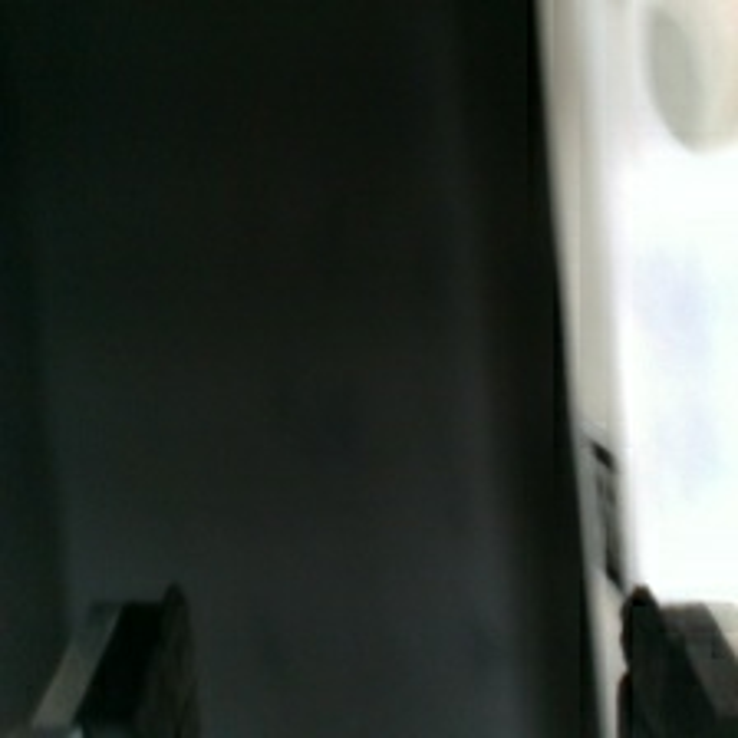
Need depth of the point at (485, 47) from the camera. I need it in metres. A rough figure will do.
0.14 metres

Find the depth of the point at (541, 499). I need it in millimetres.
145 millimetres

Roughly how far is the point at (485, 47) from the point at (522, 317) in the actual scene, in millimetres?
43 millimetres

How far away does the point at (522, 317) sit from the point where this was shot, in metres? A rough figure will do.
0.14 metres

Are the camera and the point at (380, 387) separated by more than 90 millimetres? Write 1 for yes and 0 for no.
1

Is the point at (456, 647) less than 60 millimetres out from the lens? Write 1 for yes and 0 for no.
0

